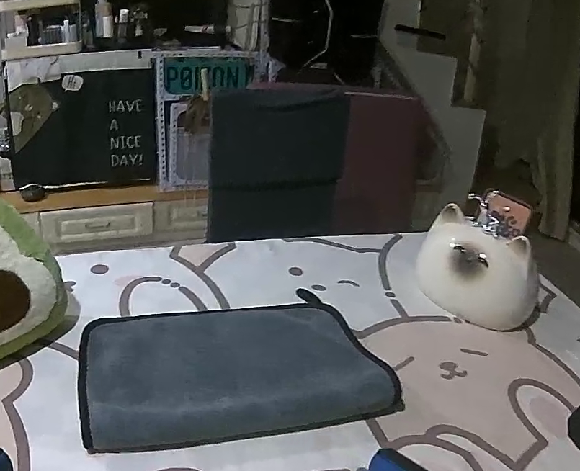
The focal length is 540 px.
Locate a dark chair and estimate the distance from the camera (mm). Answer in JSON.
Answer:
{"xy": [279, 162], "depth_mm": 1396}

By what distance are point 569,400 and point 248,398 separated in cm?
37.4

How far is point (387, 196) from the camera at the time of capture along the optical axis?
2311 millimetres

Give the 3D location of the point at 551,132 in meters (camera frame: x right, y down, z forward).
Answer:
(1.532, -0.641, 2.844)

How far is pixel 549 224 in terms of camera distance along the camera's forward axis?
2.912 meters

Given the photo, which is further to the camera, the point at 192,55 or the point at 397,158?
the point at 397,158

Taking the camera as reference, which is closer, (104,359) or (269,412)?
(269,412)

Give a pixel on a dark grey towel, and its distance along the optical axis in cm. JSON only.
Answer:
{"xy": [228, 376], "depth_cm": 49.6}

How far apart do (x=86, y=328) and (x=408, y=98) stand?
6.117ft

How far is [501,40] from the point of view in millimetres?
2806

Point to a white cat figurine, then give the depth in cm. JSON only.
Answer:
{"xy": [480, 277], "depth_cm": 63.2}

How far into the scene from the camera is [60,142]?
6.733 feet

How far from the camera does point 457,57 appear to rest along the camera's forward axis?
2392 mm

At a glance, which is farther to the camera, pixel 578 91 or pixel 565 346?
pixel 578 91

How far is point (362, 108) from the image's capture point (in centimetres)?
204.3

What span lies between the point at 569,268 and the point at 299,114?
6.383 ft

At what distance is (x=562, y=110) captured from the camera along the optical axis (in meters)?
2.740

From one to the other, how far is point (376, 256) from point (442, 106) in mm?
1891

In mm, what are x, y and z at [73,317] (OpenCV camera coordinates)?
(-245, 90, 572)

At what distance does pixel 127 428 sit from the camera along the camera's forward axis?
1.327 ft
